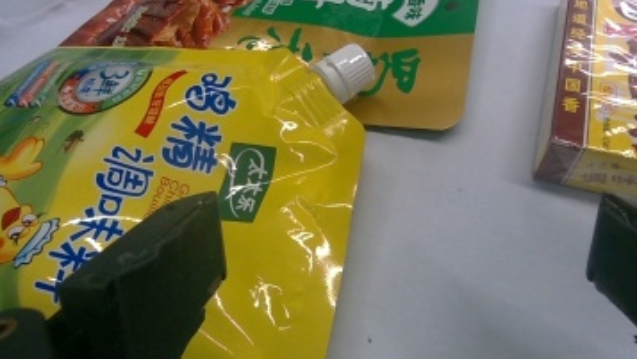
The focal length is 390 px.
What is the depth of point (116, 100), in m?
0.164
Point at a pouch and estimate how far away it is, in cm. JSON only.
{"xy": [173, 175], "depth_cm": 14.9}
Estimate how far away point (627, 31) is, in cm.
16.4
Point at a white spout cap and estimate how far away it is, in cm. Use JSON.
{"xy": [347, 66], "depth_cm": 16.6}
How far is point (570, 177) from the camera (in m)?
0.149
